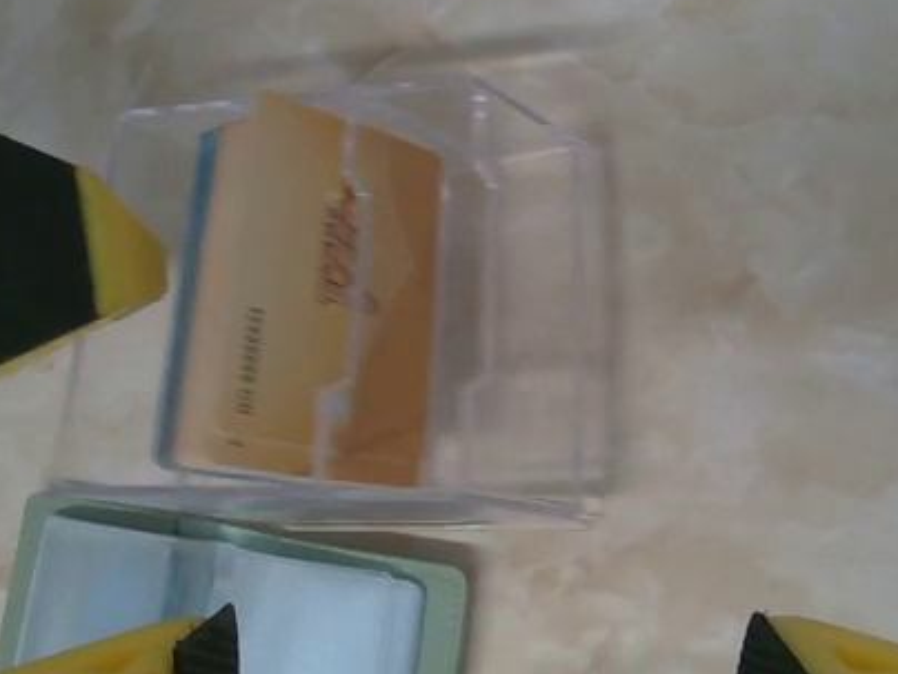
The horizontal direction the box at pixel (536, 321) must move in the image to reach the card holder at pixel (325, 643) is left.
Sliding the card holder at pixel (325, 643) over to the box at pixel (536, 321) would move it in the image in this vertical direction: up.
